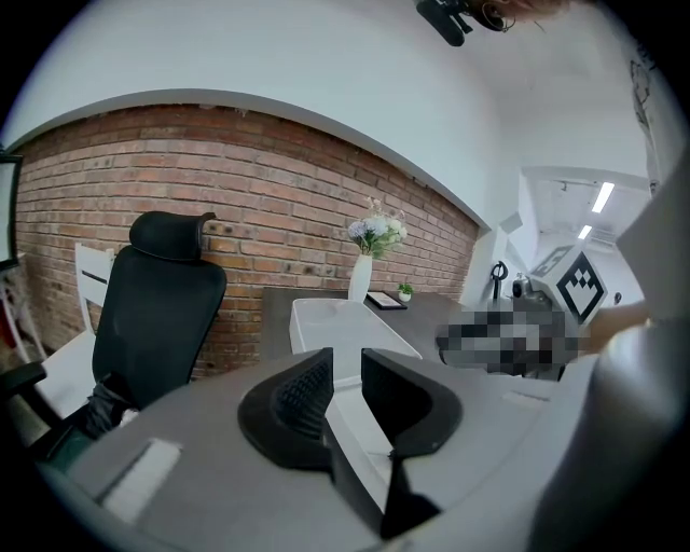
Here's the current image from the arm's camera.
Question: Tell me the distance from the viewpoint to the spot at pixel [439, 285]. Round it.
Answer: 1.20m.

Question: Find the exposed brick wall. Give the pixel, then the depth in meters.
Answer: [270, 193], 0.55m

